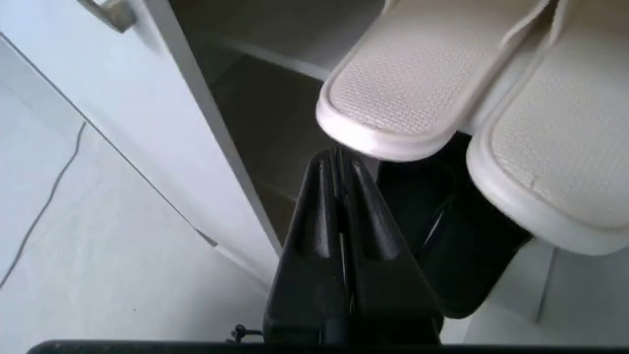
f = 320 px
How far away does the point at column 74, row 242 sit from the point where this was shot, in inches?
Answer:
Approx. 34.6 in
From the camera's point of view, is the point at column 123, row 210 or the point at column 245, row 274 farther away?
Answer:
The point at column 123, row 210
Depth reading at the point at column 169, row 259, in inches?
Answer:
Approx. 32.1 in
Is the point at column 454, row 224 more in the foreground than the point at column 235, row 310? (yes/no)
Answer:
Yes
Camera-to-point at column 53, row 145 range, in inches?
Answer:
Approx. 43.9 in
